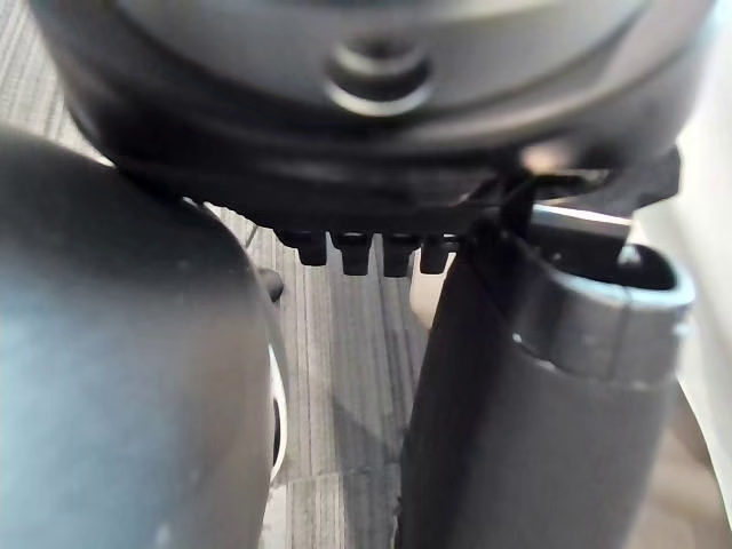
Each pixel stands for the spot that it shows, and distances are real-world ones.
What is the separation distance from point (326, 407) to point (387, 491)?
0.188 meters

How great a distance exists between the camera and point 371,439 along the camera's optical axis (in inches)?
25.03

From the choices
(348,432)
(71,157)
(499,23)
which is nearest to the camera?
(499,23)

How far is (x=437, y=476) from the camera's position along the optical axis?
6.2cm

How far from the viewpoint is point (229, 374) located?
0.212 feet

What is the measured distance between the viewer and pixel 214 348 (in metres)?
0.062

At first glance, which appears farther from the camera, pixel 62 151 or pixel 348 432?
pixel 348 432

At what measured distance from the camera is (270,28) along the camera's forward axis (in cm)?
4.0

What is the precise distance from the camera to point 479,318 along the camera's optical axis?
5.7cm

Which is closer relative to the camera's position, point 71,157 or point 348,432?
point 71,157

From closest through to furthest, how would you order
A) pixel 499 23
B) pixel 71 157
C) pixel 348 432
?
pixel 499 23
pixel 71 157
pixel 348 432

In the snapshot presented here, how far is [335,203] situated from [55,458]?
2.28 inches

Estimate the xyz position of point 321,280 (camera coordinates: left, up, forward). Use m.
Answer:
(0.116, 0.024, 0.674)

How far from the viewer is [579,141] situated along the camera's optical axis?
4.9 centimetres

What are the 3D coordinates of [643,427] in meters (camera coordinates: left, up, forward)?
(-0.037, -0.019, 0.048)

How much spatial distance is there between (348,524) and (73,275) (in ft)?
2.220

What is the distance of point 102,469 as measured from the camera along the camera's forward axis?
2.02 inches

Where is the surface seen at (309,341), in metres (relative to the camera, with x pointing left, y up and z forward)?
(0.134, -0.091, 0.642)

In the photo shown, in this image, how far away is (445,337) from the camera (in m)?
0.066

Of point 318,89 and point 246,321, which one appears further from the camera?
point 246,321

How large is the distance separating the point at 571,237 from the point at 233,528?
0.263ft

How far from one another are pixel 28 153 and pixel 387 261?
8.9 cm
